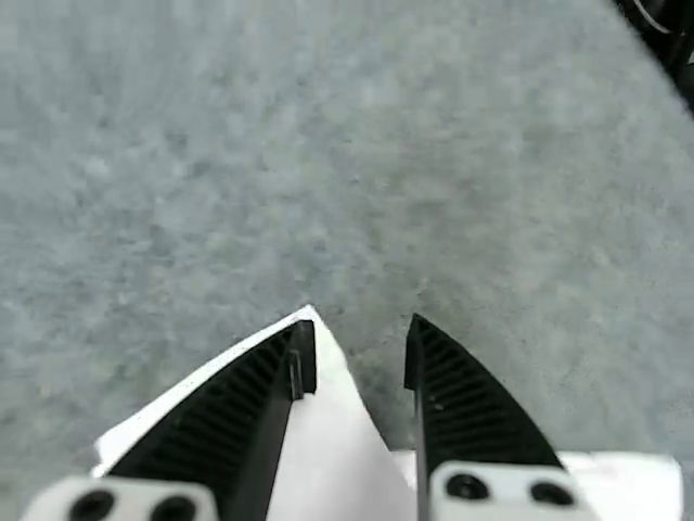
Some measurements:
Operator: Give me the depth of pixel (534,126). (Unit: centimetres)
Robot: approx. 17.1 centimetres
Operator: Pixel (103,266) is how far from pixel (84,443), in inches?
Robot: approx. 1.6 inches
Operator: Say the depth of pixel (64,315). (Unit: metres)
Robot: approx. 0.116 metres
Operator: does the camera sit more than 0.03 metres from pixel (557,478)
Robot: yes
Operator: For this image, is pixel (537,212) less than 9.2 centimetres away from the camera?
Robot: no
